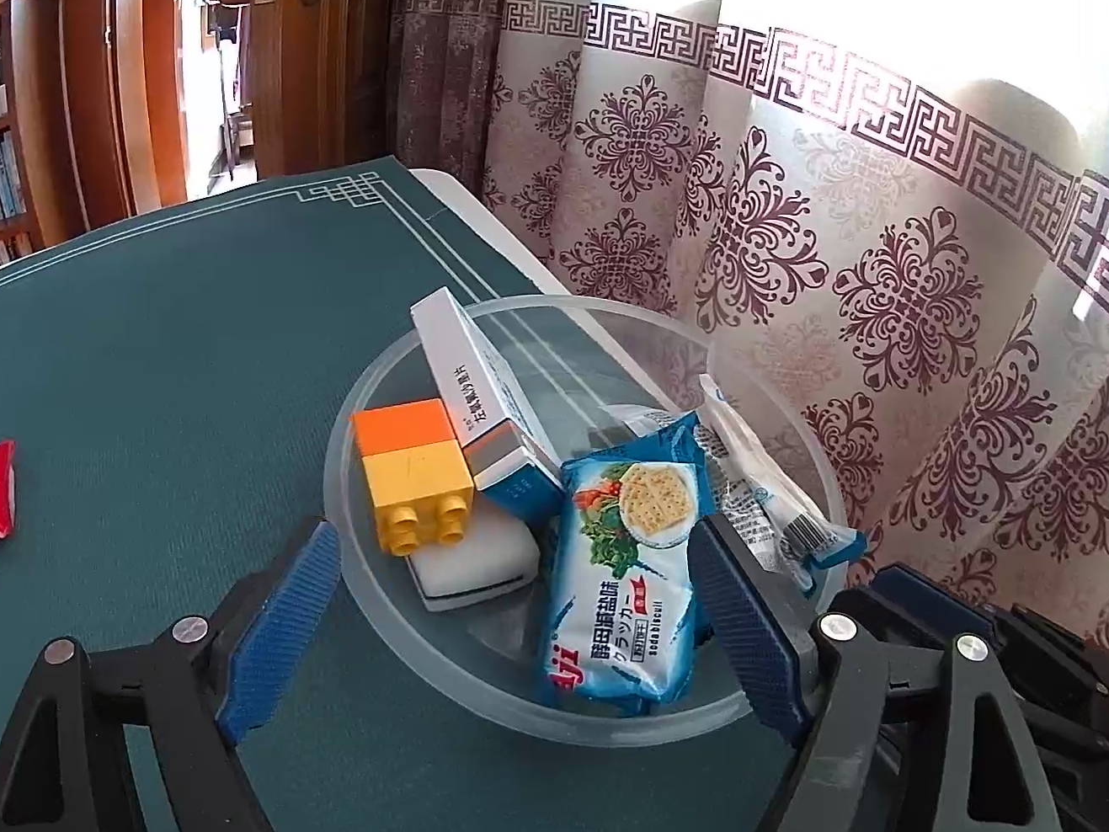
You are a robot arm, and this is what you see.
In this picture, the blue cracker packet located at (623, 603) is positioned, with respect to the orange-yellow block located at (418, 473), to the right.
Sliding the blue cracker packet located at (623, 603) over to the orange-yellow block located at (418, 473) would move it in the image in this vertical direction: up.
